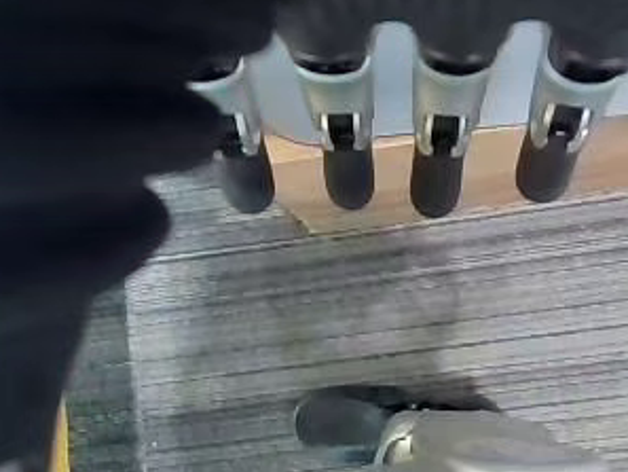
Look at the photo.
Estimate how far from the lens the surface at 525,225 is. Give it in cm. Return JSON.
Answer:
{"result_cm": 59.7}
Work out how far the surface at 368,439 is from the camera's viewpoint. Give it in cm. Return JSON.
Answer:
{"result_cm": 54.5}
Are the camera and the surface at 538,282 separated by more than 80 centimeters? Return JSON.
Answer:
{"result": false}
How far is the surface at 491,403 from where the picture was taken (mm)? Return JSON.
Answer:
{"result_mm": 577}
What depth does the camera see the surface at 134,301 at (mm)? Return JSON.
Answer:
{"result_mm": 643}
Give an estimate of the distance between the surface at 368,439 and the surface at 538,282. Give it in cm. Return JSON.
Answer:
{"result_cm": 20.7}
